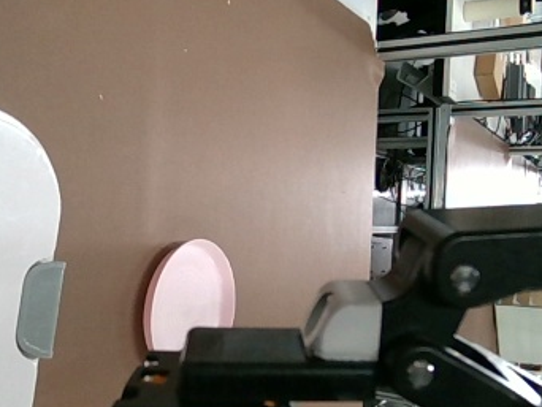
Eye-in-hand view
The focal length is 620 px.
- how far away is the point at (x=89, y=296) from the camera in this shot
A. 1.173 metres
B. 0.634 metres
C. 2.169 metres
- B.
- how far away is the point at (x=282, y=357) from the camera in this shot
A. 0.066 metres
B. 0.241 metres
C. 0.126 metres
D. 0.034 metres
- C.
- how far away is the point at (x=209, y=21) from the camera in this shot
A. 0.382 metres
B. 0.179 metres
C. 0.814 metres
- C.
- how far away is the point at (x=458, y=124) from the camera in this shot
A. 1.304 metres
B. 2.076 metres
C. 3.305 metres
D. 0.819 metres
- B.
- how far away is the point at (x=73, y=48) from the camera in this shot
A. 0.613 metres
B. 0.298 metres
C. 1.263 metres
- A.
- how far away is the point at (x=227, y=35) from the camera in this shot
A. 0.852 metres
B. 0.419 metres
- A.
